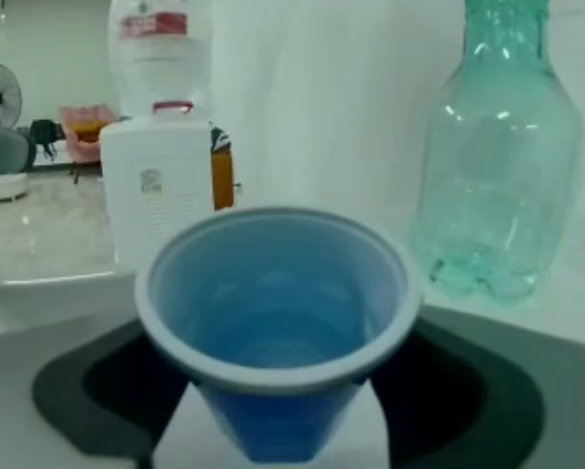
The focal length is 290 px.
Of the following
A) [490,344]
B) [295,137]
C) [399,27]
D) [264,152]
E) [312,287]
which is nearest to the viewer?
[490,344]

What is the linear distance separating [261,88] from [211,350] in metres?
1.134

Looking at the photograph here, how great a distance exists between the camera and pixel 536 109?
147mm

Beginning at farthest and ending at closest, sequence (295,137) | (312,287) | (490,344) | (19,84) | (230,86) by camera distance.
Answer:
(19,84), (230,86), (295,137), (312,287), (490,344)

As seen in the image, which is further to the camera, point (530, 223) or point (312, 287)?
point (530, 223)

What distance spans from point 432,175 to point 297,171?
26.11 inches

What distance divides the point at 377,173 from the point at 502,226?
1.167 ft

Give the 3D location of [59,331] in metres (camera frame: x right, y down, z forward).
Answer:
(-0.056, 0.027, 0.060)

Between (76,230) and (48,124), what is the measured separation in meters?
2.207

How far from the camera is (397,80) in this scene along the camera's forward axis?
413 millimetres

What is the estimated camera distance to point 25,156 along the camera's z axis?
125mm

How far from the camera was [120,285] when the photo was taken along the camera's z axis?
0.190 meters

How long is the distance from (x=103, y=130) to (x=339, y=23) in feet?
2.016

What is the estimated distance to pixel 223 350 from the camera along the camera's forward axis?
11.5 cm

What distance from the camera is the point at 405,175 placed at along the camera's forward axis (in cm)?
45.6

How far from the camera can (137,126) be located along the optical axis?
0.607 metres

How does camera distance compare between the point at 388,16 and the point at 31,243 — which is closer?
the point at 388,16

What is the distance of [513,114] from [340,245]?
16.4cm

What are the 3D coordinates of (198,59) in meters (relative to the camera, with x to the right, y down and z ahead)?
(-0.245, -0.442, 0.623)

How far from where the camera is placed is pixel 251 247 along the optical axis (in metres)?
0.103

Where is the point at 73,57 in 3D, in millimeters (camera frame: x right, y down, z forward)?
(-2773, -2047, 2543)

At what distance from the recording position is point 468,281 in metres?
0.210

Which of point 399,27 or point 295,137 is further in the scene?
point 295,137
